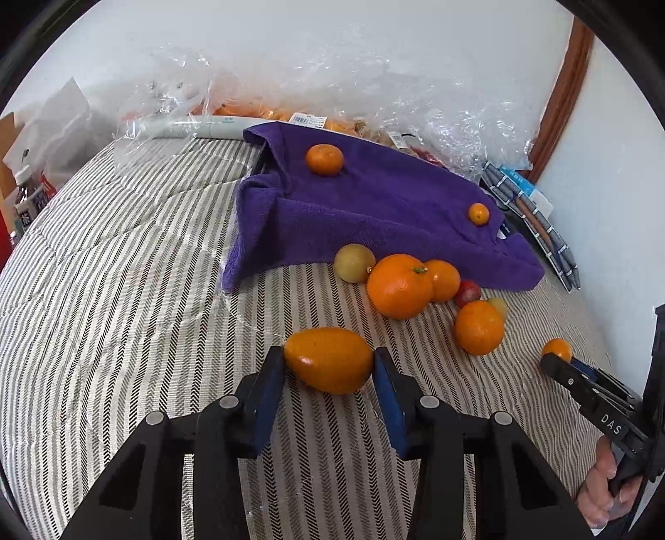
Operator: In a mirror-image copy of this photo, is the red fruit @ (468, 292) to the left or right of the yellow-green fruit @ (354, 263)?
Robot: left
Operator: If you nudge a selection box from the yellow-green fruit @ (354, 263) to the red fruit @ (468, 292) on this image using arrow keys, do you press left or right?
Robot: right
Operator: Stitching this image onto the left end of a panorama, would the folded grey checked cloth @ (536, 224) sit nearer the stitch line than the far edge?
Robot: yes
